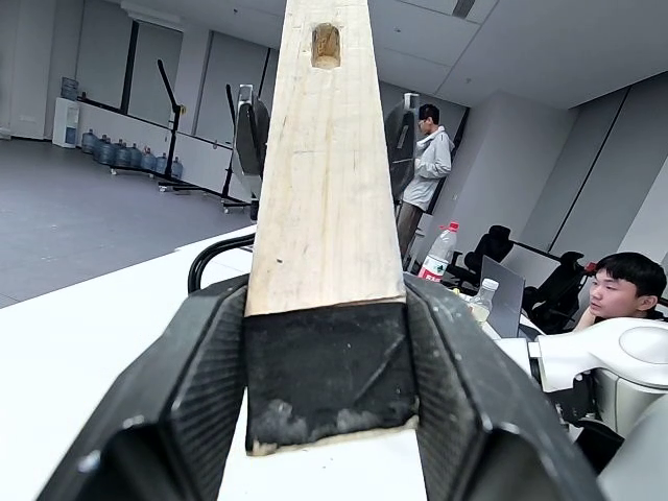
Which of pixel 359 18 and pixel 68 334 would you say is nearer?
pixel 359 18

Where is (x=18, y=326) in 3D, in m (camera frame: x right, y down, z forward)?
(-0.475, 0.089, 0.470)

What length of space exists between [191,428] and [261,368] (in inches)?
0.87

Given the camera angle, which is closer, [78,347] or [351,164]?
[351,164]

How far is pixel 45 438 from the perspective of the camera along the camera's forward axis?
13.27 inches

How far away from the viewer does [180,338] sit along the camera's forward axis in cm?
6.2

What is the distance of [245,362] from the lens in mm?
76

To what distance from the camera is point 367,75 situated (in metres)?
0.117

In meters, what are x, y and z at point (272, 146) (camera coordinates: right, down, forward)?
(-0.020, -0.040, 0.105)

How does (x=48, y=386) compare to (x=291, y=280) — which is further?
(x=48, y=386)

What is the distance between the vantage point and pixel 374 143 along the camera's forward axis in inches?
4.04

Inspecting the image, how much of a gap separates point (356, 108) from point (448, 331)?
84 millimetres

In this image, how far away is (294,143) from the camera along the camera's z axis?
10.4 cm

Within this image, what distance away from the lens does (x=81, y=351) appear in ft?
1.540

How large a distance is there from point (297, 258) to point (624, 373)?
0.316 metres

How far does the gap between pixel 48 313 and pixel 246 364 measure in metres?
0.629

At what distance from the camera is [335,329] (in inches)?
3.03

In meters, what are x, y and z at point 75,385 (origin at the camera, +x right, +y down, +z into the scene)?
(-0.338, 0.155, 0.413)

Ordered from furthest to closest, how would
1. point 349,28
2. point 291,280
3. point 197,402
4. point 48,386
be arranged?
point 48,386
point 349,28
point 291,280
point 197,402

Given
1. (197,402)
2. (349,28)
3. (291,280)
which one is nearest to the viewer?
(197,402)

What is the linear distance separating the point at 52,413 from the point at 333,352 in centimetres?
46.5

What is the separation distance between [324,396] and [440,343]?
3.0cm

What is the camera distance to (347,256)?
8.4 centimetres
